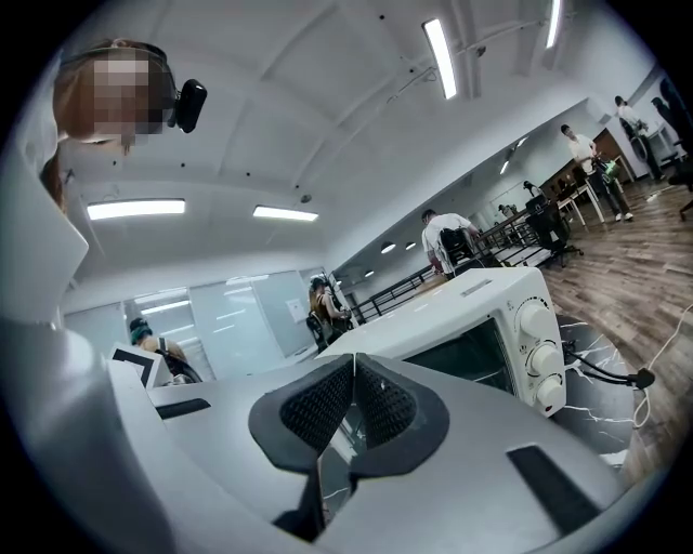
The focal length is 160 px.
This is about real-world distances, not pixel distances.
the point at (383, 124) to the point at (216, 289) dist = 4.2 m
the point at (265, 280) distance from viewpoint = 3.0 m
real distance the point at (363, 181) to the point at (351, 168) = 0.4 m
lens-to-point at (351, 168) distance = 3.1 m
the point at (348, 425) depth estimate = 0.3 m
